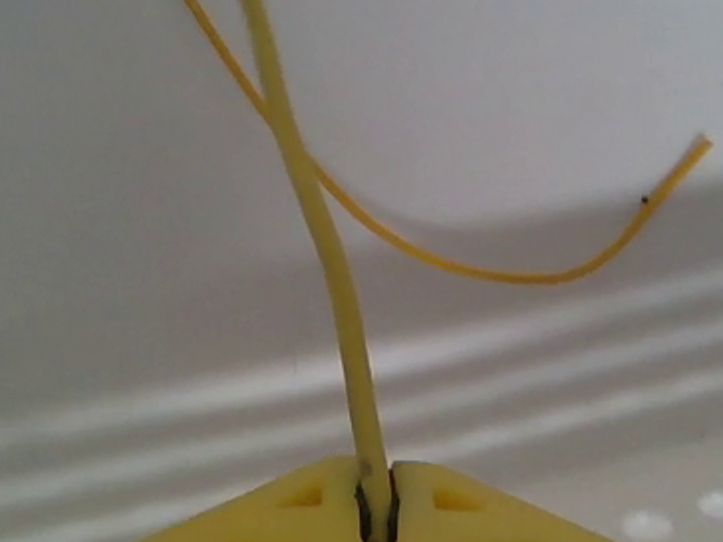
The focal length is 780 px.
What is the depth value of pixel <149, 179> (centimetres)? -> 14.3
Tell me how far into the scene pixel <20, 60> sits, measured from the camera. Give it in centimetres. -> 13.8
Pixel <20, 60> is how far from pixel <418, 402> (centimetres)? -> 9.7
